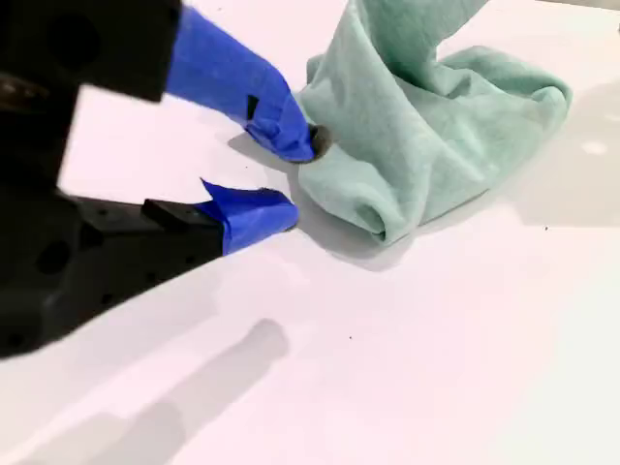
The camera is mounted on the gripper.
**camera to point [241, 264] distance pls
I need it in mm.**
166 mm

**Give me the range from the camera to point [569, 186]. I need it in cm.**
19.8 cm

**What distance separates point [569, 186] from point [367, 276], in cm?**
11.3 cm

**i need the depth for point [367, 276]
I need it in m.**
0.159 m

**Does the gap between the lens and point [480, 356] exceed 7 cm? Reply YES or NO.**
YES

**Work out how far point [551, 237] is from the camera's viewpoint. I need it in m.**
0.173 m

